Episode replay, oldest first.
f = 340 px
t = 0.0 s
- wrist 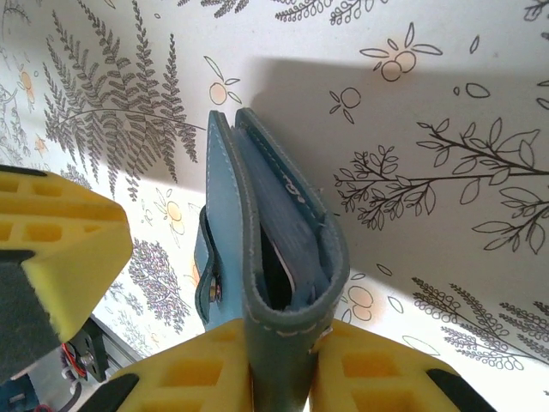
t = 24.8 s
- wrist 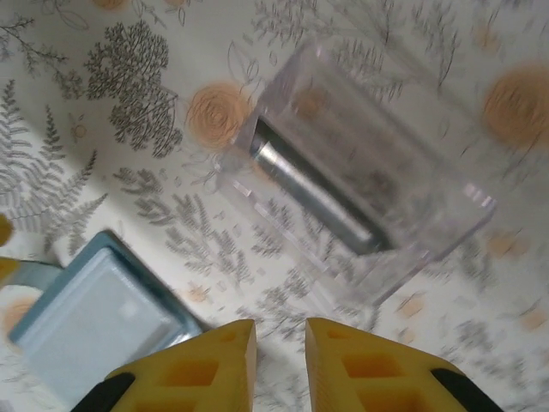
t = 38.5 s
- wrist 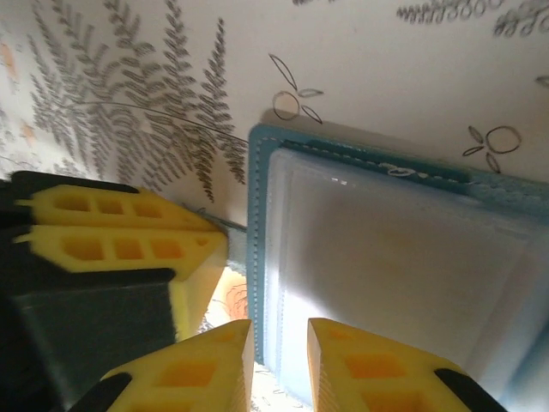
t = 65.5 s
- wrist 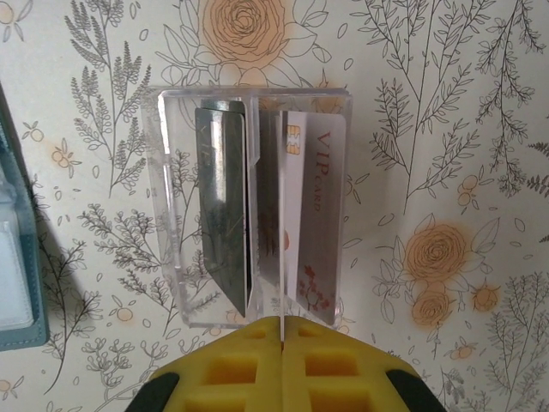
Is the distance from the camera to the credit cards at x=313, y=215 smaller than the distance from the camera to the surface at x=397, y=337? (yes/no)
yes
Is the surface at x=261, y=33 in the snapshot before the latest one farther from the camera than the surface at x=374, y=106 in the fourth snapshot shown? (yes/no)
no
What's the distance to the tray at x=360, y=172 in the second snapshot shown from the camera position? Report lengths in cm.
19.6 centimeters
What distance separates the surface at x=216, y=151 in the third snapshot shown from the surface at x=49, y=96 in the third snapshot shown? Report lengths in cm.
11.7 centimeters
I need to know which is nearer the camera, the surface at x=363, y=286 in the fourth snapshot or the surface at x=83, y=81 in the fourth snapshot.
the surface at x=83, y=81 in the fourth snapshot
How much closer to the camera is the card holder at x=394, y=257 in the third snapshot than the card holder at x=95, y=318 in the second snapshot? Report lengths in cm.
12.8 centimeters
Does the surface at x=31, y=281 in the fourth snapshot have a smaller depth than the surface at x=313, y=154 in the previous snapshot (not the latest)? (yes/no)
no
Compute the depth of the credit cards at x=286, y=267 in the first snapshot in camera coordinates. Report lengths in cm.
6.3 centimeters
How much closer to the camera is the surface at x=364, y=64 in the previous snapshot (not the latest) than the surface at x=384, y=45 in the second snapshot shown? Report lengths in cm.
11.2 centimeters
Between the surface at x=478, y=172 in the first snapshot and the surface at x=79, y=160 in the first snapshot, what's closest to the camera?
the surface at x=478, y=172 in the first snapshot
